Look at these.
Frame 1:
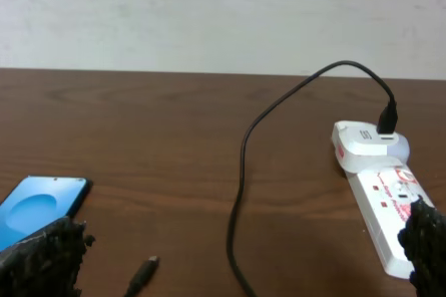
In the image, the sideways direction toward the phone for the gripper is left.
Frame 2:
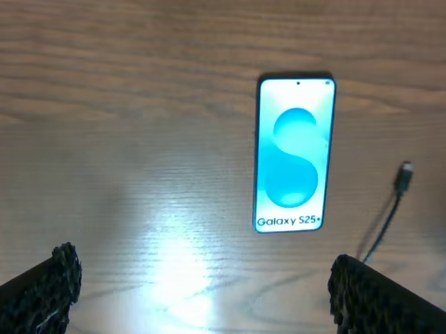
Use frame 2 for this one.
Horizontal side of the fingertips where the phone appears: right
